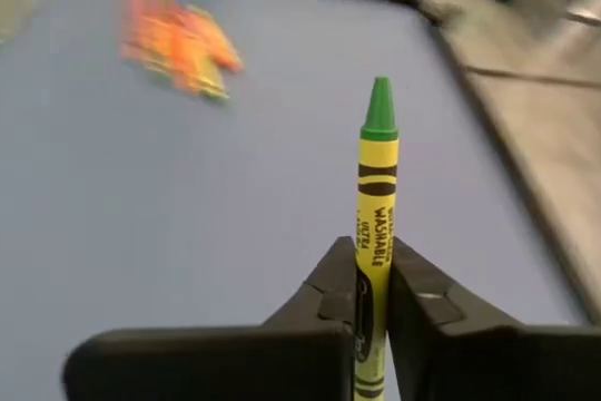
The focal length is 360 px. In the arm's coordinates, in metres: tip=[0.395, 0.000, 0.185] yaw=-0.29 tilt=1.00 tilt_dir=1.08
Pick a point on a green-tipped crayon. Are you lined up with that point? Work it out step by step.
Green-tipped crayon: at (376, 177)
Where the gripper would land, going straight down: (268, 368)
Offset right in the picture ≈ -0.011 m, after correcting for the viewing angle (in raw pixels, the point is right of the landing spot)
Offset up in the picture ≈ 0.004 m
Picture right, in the arm's axes = (cos(yaw), sin(yaw)) = (cos(-0.29), sin(-0.29)) = (0.958, -0.286)
Picture up, in the arm's axes = (-sin(yaw), cos(yaw)) = (0.286, 0.958)
Move = offset right × picture right + offset up × picture up = -0.011 × (0.958, -0.286) + 0.004 × (0.286, 0.958) = (-0.009, 0.007) m
Goal = tip + move = (0.395, 0.000) + (-0.009, 0.007) = (0.386, 0.007) m
Distance to move = √((-0.009)² + 0.007²) = 0.011 m
Lined up (within 0.02 m)? 0.011 < 0.02, so yes
